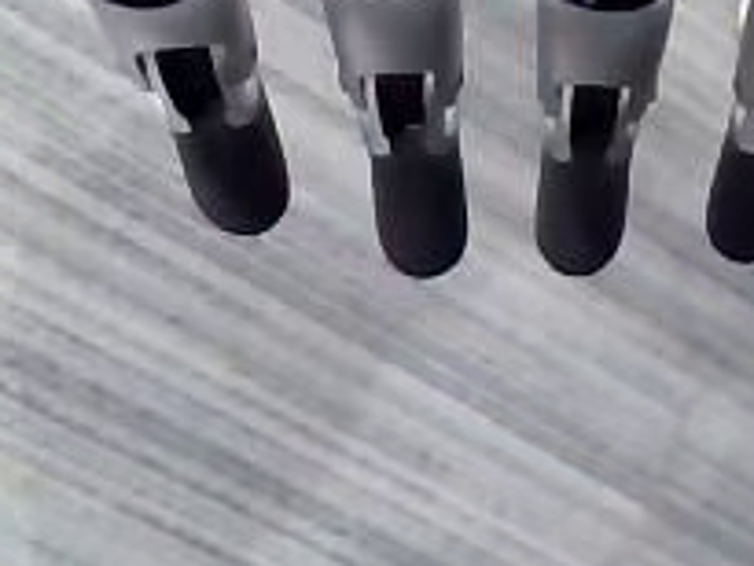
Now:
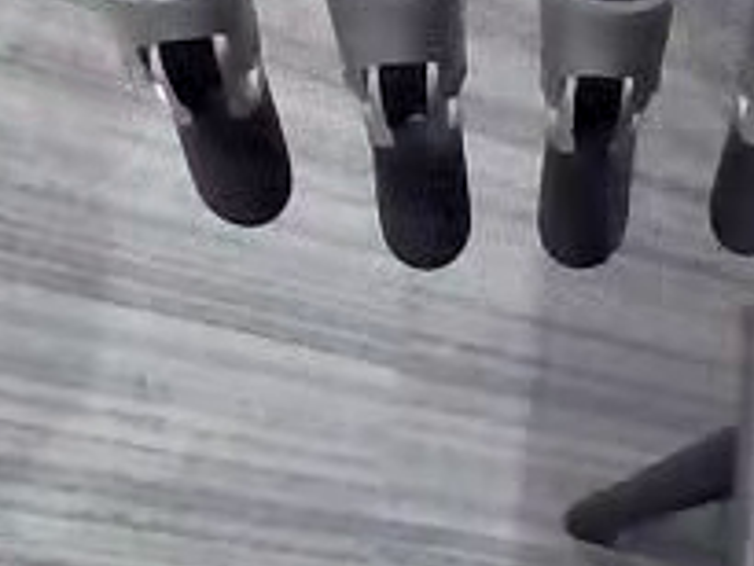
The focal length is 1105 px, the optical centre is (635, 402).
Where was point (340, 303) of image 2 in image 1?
[613, 435]
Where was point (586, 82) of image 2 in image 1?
on the gripper
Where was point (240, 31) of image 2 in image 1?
on the gripper
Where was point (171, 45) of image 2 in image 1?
on the gripper
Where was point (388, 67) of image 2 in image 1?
on the gripper
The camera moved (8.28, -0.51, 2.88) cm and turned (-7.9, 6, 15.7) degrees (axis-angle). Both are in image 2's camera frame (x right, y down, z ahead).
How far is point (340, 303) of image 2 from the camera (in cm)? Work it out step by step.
In image 1: (613, 435)
Lens distortion: small
Without the rotation = (613, 435) rotated by (7.9, -6, -15.7) degrees = (486, 304)
Parallax in x = 486 - 340 = 146 px
Pixels from centre = 486 - 635 = -149 px
Depth = (focal length * move right - pixels from centre * move ahead) / parallax = (1105 * 8.28 - (-149) * 2.88) / 146 = (9149.4 - (-429.12)) / 146 = 9578.52 / 146 = 65.6 cm
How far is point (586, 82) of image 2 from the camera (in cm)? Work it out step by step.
In image 1: it moves with the camera, so can't triangulate
Depth by eye ~ 13.0 cm
